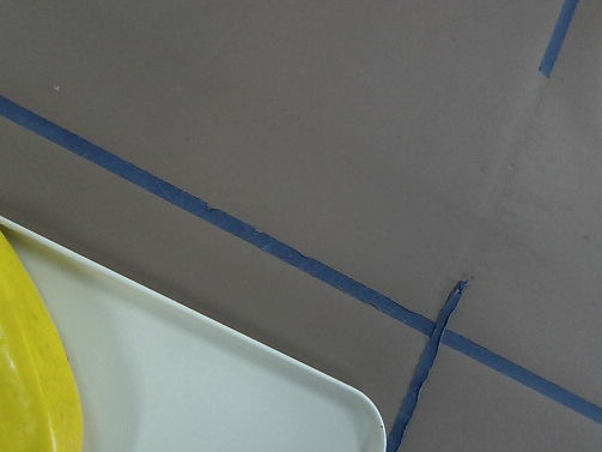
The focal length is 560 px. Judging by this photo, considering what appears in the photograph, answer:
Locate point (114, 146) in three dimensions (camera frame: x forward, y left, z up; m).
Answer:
(0.330, 0.109, 0.046)

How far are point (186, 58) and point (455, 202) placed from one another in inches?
7.81

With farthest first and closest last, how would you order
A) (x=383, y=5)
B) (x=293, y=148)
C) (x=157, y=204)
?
(x=383, y=5)
(x=293, y=148)
(x=157, y=204)

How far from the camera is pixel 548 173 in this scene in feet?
1.294

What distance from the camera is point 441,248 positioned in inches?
14.50

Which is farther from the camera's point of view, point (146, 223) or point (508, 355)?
point (508, 355)

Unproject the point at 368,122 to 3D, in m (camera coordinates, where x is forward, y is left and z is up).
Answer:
(0.368, -0.044, 0.068)

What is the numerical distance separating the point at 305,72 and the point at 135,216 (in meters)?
0.141

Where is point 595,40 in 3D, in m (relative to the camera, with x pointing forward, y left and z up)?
(0.418, -0.225, 0.142)

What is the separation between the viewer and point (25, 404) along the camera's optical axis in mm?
273

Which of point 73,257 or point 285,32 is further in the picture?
point 285,32

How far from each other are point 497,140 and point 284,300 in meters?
0.188

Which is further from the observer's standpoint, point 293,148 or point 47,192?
point 293,148

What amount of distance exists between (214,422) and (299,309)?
0.081 meters

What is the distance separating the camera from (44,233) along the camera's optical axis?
31.7 cm

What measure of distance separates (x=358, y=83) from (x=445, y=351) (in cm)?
18.6

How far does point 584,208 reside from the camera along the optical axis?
397 mm

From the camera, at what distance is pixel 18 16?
32.7 centimetres

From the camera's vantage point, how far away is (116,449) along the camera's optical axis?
1.012 ft

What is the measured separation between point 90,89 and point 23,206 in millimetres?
78

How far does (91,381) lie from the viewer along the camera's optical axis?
1.020 ft

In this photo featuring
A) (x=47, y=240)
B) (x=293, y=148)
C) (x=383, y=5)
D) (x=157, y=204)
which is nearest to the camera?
(x=47, y=240)

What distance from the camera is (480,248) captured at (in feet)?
1.229
